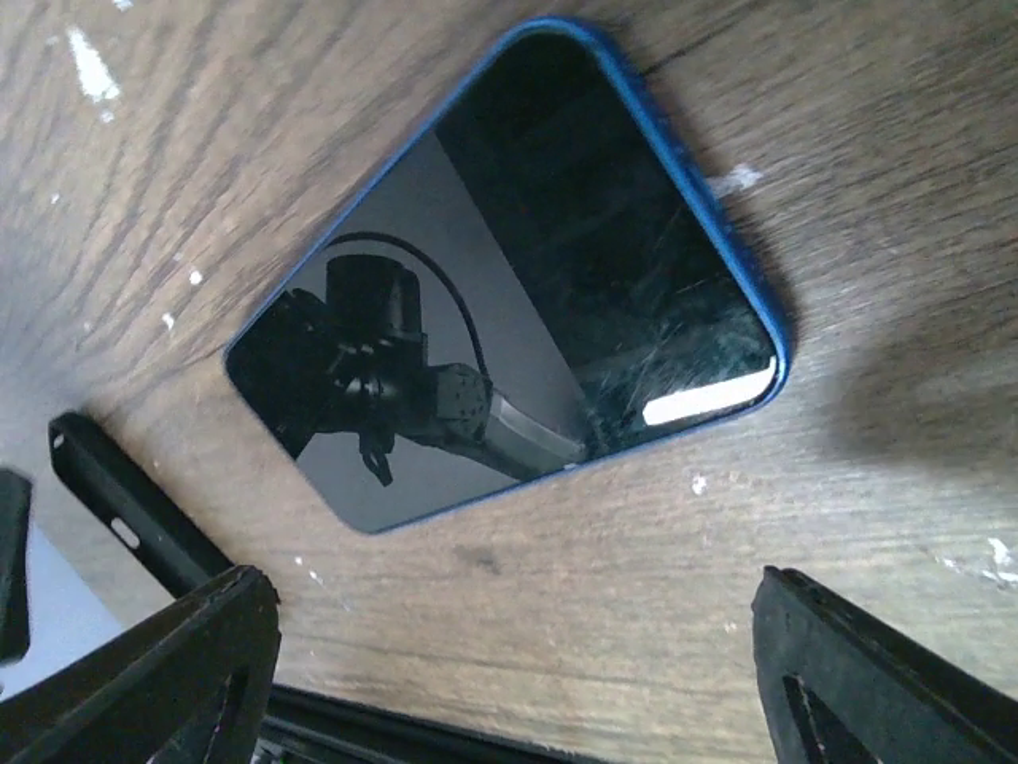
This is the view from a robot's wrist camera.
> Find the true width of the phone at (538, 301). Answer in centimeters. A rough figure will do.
7 centimeters
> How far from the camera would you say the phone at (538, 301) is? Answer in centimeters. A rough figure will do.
11 centimeters
